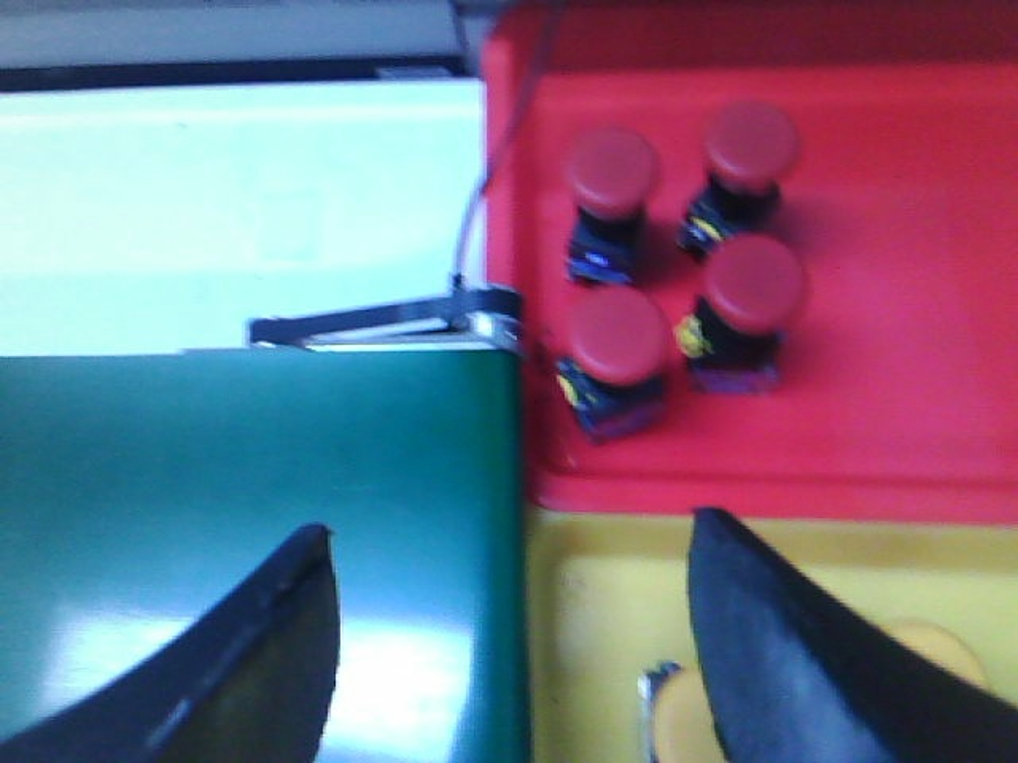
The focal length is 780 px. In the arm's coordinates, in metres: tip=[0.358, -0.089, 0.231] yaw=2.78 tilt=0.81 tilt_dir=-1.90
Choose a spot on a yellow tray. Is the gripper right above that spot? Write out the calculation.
Yellow tray: at (610, 612)
Spot straight below the gripper: (542, 681)
Error right in the image ≈ 0.029 m
Error up in the image ≈ 0.025 m
Image right, in the arm's axes = (cos(yaw), sin(yaw)) = (cos(2.78), sin(2.78)) = (-0.935, 0.354)
Image up, in the arm's axes = (-sin(yaw), cos(yaw)) = (-0.354, -0.935)
Move = error right × image right + error up × image up = 0.029 × (-0.935, 0.354) + 0.025 × (-0.354, -0.935) = (-0.036, -0.013) m
Goal = tip + move = (0.358, -0.089) + (-0.036, -0.013) = (0.322, -0.102) m
Length of the move = √((-0.036)² + (-0.013)²) = 0.038 m
Lined up (within 0.02 m)? 0.038 ≥ 0.02, so no
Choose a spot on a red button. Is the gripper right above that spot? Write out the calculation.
Red button: at (616, 333)
Spot straight below the gripper: (542, 681)
Error right in the image ≈ 0.031 m
Error up in the image ≈ 0.110 m
Image right, in the arm's axes = (cos(yaw), sin(yaw)) = (cos(2.78), sin(2.78)) = (-0.935, 0.354)
Image up, in the arm's axes = (-sin(yaw), cos(yaw)) = (-0.354, -0.935)
Move = error right × image right + error up × image up = 0.031 × (-0.935, 0.354) + 0.110 × (-0.354, -0.935) = (-0.068, -0.092) m
Goal = tip + move = (0.358, -0.089) + (-0.068, -0.092) = (0.290, -0.181) m
Length of the move = √((-0.068)² + (-0.092)²) = 0.114 m
Lined up (within 0.02 m)? 0.114 ≥ 0.02, so no
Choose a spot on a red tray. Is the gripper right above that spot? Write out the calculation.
Red tray: at (888, 422)
Spot straight below the gripper: (542, 681)
Error right in the image ≈ 0.154 m
Error up in the image ≈ 0.102 m
Image right, in the arm's axes = (cos(yaw), sin(yaw)) = (cos(2.78), sin(2.78)) = (-0.935, 0.354)
Image up, in the arm's axes = (-sin(yaw), cos(yaw)) = (-0.354, -0.935)
Move = error right × image right + error up × image up = 0.154 × (-0.935, 0.354) + 0.102 × (-0.354, -0.935) = (-0.180, -0.041) m
Goal = tip + move = (0.358, -0.089) + (-0.180, -0.041) = (0.178, -0.130) m
Length of the move = √((-0.180)² + (-0.041)²) = 0.185 m
Lined up (within 0.02 m)? 0.185 ≥ 0.02, so no
